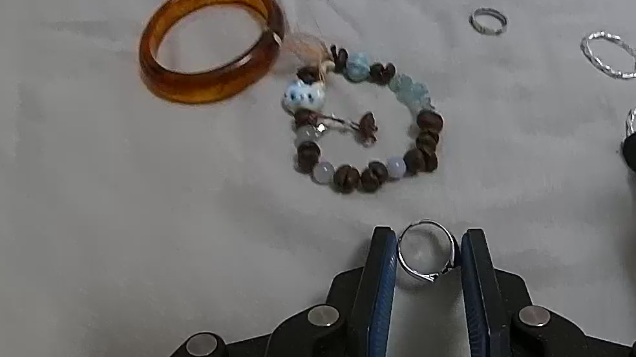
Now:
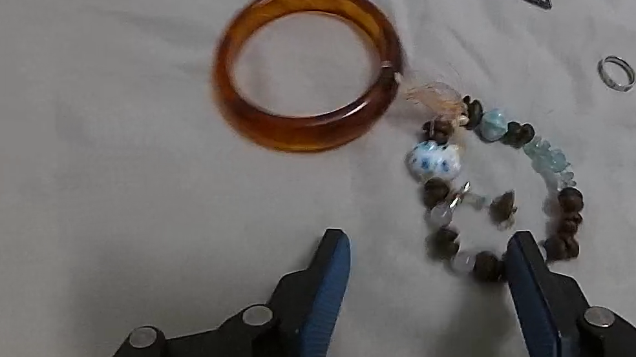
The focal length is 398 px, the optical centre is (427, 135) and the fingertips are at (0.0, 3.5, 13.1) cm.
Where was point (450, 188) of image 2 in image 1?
[315, 114]
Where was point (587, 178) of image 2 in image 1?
[450, 104]
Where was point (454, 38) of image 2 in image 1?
[330, 7]
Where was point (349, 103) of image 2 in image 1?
[235, 58]
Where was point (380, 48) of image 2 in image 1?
[267, 20]
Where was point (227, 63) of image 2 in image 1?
[150, 46]
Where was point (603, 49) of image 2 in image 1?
[475, 4]
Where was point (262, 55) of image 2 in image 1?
[177, 39]
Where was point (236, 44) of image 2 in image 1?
[158, 33]
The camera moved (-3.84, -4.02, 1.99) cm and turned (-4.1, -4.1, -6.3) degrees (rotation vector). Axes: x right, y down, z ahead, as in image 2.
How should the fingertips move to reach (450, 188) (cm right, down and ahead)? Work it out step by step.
In image 1: (315, 114)
Lens distortion: small
With the camera's turn undone = (315, 114) rotated by (4.1, 4.1, 6.3) degrees = (349, 75)
Shift in y = 75 − 188 = -113 px
Pixels from centre = 75 − 135 = -60 px
Depth = (focal length × move down − pixels from centre × move ahead) ÷ shift = (398 × (-4.02) − (-60) × 1.99) ÷ (-113) = (-1599.96 − (-119.4)) ÷ (-113) = -1480.56 ÷ (-113) = 13.1 cm
Right of the camera = (x − centre x) × depth ÷ focal length = (450 − 427) × 13.1 ÷ 398 = 0.8 cm
Down from the camera = (y − centre y) × depth ÷ focal length = (188 − 135) × 13.1 ÷ 398 = 1.7 cm
From the fingertips = (right, down, depth) − fingertips = (0.8, 1.7, 13.1) − (0.0, 3.5, 13.1) = (0.8, -1.8, 0.0) cm
Would closing now pinch that exact spot? maybe
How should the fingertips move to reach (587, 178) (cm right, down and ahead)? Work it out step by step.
In image 1: (450, 104)
Lens distortion: too large to triangulate
Depth by eye ≈ 14.7 cm
Right of the camera ≈ 6.3 cm
Down from the camera ≈ 1.7 cm
From the fingertips = (right, down, depth) − fingertips = (6.3, 1.7, 14.7) − (0.0, 3.5, 13.1) = (6.3, -1.8, 1.6) cm
Would closing now pinch that exact spot? no
